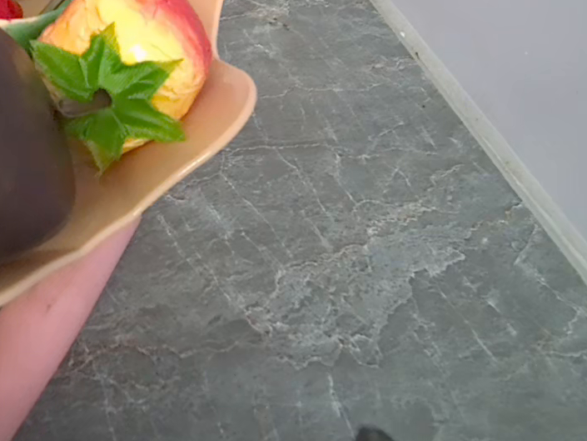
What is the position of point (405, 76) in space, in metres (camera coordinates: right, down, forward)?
(0.054, -0.072, 0.323)

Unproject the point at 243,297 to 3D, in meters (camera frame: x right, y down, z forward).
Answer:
(-0.019, 0.025, 0.208)

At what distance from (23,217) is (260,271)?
12.2 cm

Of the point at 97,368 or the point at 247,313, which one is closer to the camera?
the point at 97,368

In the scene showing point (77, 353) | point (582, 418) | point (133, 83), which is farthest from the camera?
point (582, 418)

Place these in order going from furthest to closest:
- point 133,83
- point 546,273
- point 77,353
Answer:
point 546,273 → point 77,353 → point 133,83

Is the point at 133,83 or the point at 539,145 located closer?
the point at 133,83

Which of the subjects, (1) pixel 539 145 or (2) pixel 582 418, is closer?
(2) pixel 582 418

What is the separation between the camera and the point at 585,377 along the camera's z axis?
0.808 feet

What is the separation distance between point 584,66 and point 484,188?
0.072m

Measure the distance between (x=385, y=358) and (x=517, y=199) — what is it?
11.3 centimetres

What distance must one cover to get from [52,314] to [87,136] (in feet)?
0.152

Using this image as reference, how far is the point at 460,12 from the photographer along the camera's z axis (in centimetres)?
35.2

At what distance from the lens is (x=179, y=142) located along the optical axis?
0.151 m

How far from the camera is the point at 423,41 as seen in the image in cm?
35.1

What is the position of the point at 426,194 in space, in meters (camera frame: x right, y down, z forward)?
(0.052, -0.012, 0.274)

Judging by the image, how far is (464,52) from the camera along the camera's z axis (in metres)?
0.353

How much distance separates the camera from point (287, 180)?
248 millimetres

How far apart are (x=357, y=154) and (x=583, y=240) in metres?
0.098

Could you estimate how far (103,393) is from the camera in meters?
0.170

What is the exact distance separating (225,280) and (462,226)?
0.109 m

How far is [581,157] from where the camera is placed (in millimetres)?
308

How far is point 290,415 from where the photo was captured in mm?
191
